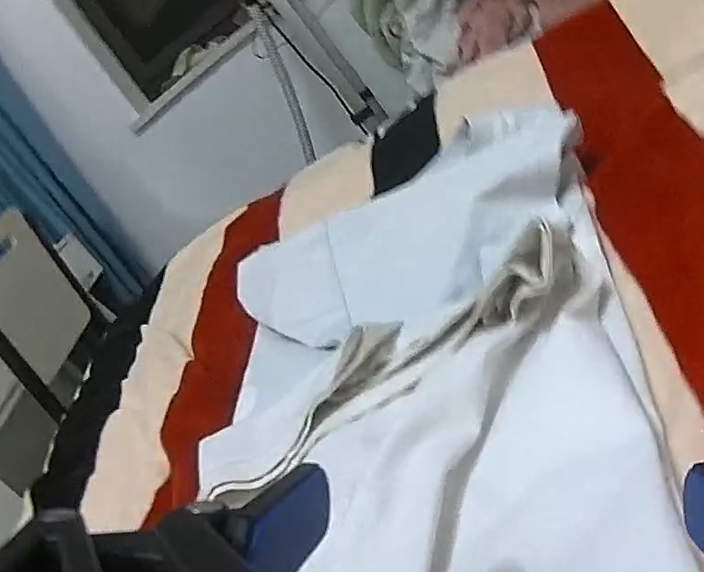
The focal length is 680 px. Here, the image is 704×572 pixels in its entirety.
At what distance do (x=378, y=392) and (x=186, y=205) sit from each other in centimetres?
182.4

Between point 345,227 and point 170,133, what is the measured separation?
1615 millimetres

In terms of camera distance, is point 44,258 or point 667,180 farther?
point 44,258

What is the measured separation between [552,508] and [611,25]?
0.51m

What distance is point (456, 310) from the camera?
31.9 centimetres

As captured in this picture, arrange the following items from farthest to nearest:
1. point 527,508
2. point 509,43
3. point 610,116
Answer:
point 509,43
point 610,116
point 527,508

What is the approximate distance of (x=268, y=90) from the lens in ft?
6.05

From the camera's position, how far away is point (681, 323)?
27.8cm

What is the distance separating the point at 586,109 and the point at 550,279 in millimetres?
262

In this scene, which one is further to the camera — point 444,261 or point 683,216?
point 444,261

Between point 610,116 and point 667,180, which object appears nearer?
point 667,180

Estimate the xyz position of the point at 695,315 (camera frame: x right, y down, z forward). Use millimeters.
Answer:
(154, 12, 276)

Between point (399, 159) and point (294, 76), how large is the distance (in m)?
1.09

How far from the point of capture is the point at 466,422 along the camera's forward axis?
11.00 inches

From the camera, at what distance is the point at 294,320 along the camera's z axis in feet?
1.55

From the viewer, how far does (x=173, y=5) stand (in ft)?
6.07

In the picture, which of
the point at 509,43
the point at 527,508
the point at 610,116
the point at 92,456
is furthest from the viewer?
the point at 509,43

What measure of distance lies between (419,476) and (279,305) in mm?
243

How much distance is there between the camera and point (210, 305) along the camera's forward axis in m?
0.67

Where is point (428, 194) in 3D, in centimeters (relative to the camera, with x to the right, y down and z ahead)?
(5.2, -6.4, 46.3)

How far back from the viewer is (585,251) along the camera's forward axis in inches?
13.82

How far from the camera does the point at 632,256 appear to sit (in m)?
0.33

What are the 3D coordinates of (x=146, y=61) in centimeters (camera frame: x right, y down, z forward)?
(-65.6, -67.9, 193.2)
